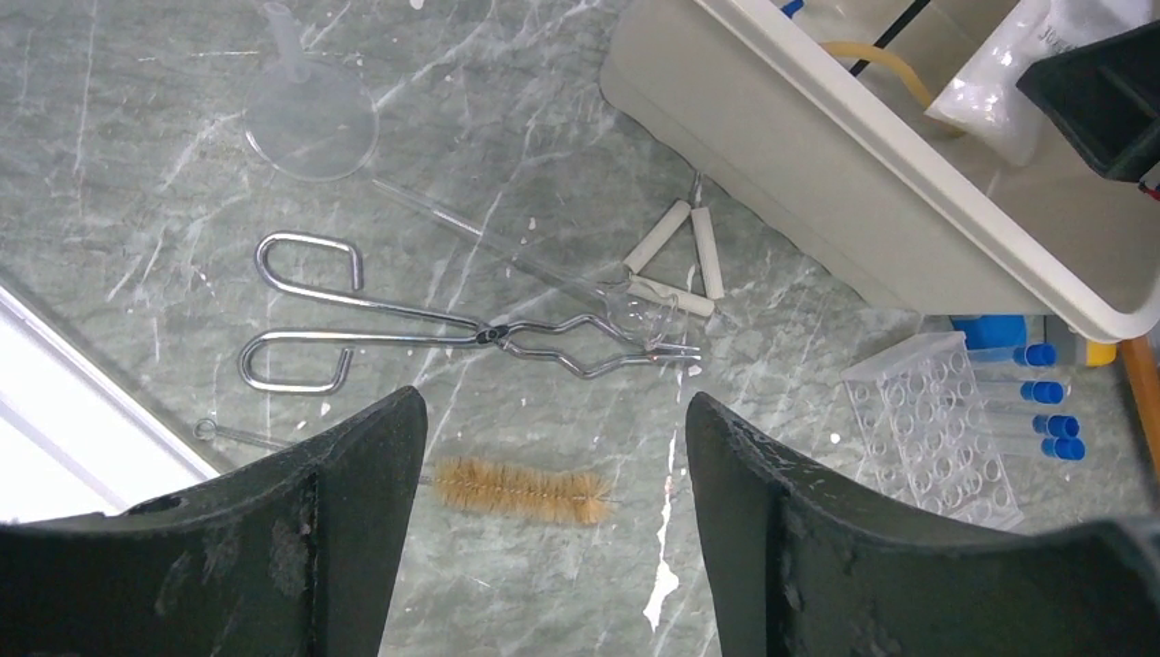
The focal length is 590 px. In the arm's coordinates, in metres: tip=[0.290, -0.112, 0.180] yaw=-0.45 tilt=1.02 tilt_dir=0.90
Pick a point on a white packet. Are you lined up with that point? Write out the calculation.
White packet: at (1045, 28)
Going straight down, the gripper lands at: (458, 395)
Gap right in the image ≈ 0.243 m
Gap up in the image ≈ 0.171 m
Image right, in the arm's axes = (cos(yaw), sin(yaw)) = (cos(-0.45), sin(-0.45)) = (0.900, -0.435)
Image up, in the arm's axes = (-sin(yaw), cos(yaw)) = (0.435, 0.900)
Move = gap right * image right + gap up * image up = 0.243 * (0.900, -0.435) + 0.171 * (0.435, 0.900) = (0.293, 0.048) m
New position = tip + move = (0.290, -0.112) + (0.293, 0.048) = (0.583, -0.064) m
Length of the move = sqrt(0.293^2 + 0.048^2) = 0.297 m
Lined up (within 0.02 m)? 0.297 >= 0.02, so no
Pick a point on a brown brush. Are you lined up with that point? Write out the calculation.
Brown brush: at (484, 486)
Going straight down, the gripper lands at: (458, 395)
Gap right in the image ≈ 0.012 m
Gap up in the image ≈ -0.046 m
Image right, in the arm's axes = (cos(yaw), sin(yaw)) = (cos(-0.45), sin(-0.45)) = (0.900, -0.435)
Image up, in the arm's axes = (-sin(yaw), cos(yaw)) = (0.435, 0.900)
Move = gap right * image right + gap up * image up = 0.012 * (0.900, -0.435) + (-0.046) * (0.435, 0.900) = (-0.009, -0.047) m
New position = tip + move = (0.290, -0.112) + (-0.009, -0.047) = (0.281, -0.159) m
Length of the move = sqrt((-0.009)^2 + (-0.047)^2) = 0.048 m
Lined up (within 0.02 m)? 0.048 >= 0.02, so no
